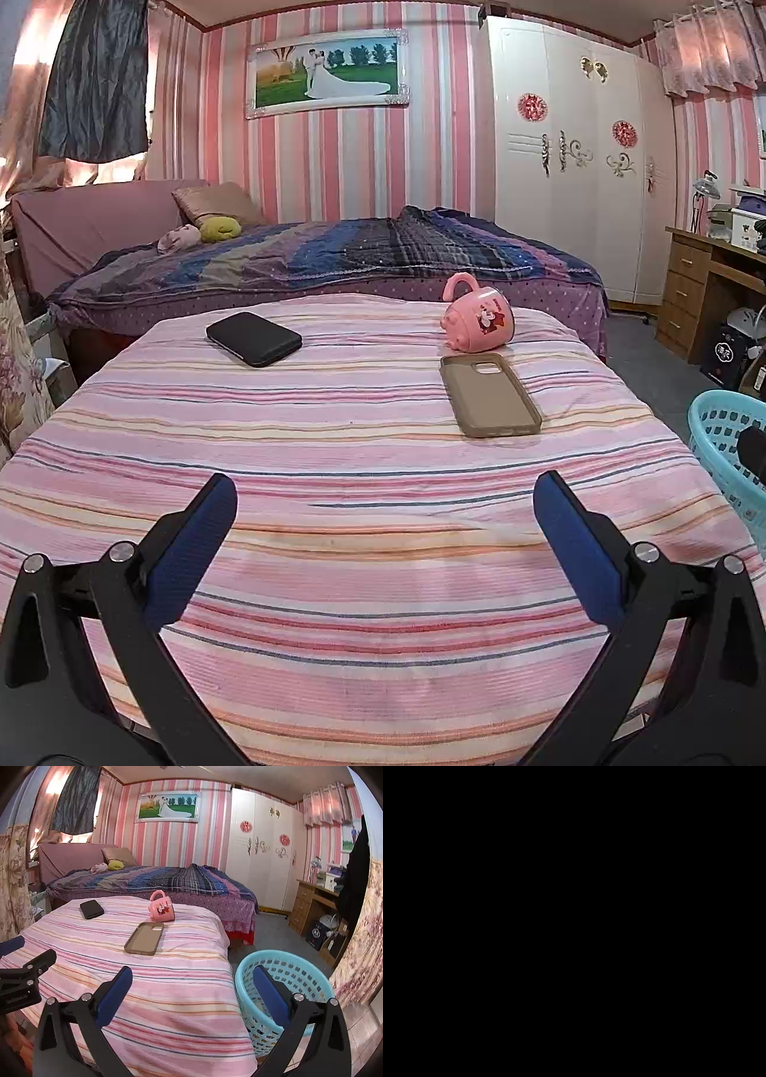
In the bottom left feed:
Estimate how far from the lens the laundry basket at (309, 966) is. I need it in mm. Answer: About 281 mm.
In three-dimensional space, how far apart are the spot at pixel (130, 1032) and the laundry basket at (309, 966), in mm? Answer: About 415 mm.
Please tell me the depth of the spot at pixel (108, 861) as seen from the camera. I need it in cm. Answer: About 214.8 cm.
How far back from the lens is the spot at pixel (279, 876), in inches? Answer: About 85.1 in.
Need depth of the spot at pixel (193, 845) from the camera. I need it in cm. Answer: About 262.0 cm.
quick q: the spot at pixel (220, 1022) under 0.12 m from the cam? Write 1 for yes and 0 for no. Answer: 0
